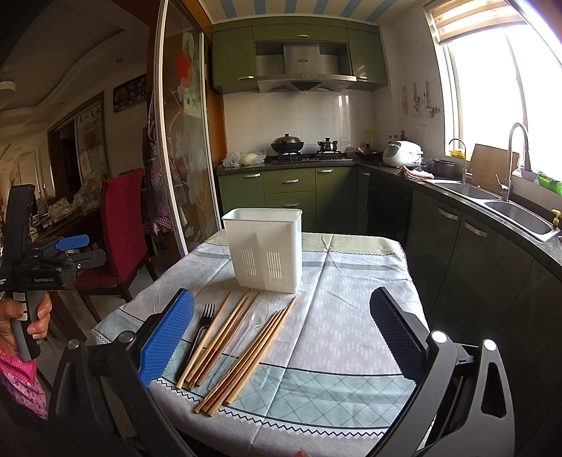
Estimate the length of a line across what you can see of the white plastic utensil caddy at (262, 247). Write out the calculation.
Physical size ≈ 16.5 cm
Edges: (262, 208), (262, 288)
Size in pixels = 288 − 208 = 80 px
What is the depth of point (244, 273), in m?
0.441
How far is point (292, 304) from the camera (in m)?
0.395
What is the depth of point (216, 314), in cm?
38.0
